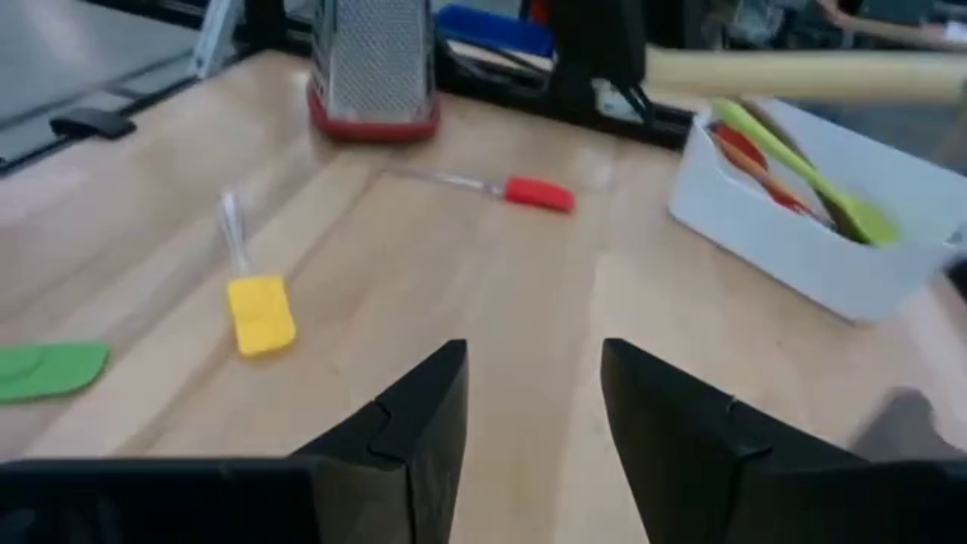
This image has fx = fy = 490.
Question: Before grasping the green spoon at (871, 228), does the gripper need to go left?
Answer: No.

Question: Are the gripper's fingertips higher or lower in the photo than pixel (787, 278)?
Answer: Lower.

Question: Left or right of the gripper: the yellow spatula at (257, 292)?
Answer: Left.

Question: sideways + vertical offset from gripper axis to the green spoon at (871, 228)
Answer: 29.8 cm to the right, then 4.6 cm down.

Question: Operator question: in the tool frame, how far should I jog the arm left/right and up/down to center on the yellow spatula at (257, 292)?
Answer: 14.7 cm to the left, then 5.6 cm down.

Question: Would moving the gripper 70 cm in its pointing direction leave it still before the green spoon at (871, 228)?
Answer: No.

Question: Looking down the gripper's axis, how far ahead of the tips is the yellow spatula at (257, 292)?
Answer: Roughly 17.4 cm.

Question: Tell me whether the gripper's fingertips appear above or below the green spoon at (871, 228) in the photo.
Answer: Below.

